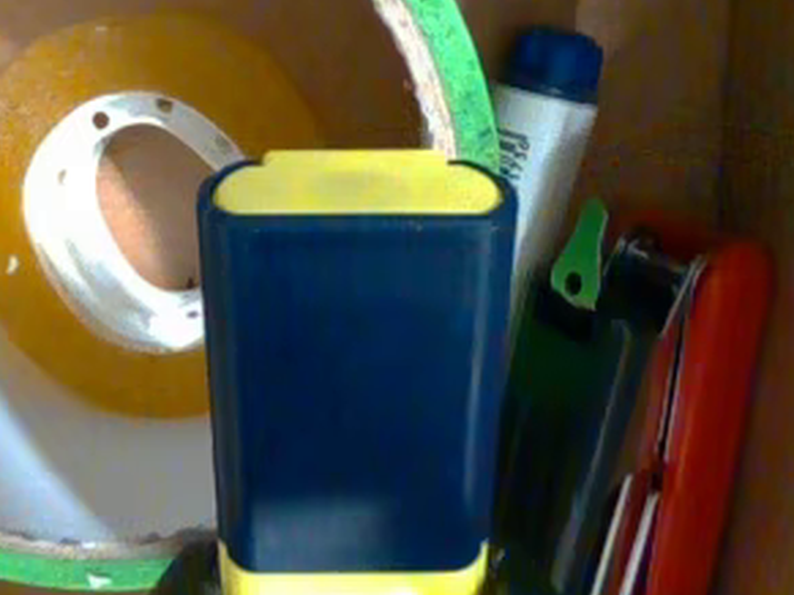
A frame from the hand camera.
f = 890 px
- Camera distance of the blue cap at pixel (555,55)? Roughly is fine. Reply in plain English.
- The distance from the camera to the blue cap at pixel (555,55) is 12cm.
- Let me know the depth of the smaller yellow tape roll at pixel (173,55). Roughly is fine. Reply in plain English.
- The camera is separated from the smaller yellow tape roll at pixel (173,55) by 12cm.
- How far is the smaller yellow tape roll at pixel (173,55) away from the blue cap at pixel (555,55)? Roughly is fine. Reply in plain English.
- Taking depth into account, the smaller yellow tape roll at pixel (173,55) and the blue cap at pixel (555,55) are 5cm apart.
